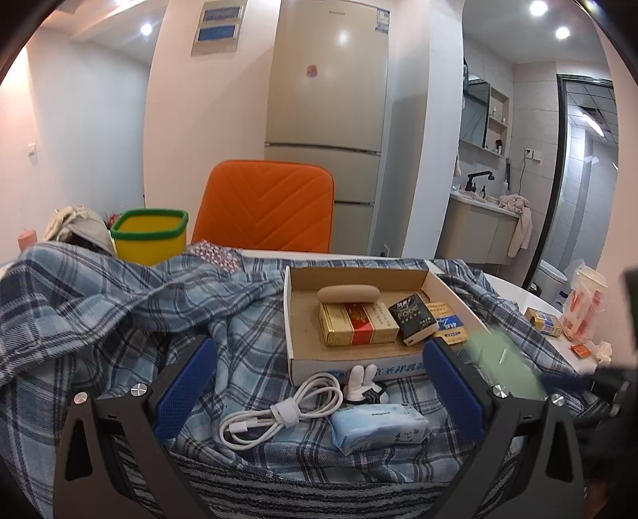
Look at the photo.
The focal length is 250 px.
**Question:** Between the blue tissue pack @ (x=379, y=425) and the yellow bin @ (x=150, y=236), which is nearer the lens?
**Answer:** The blue tissue pack.

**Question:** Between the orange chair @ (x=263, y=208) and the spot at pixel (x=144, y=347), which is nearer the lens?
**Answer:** The spot at pixel (x=144, y=347).

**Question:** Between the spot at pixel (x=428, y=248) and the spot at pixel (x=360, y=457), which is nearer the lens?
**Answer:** The spot at pixel (x=360, y=457).

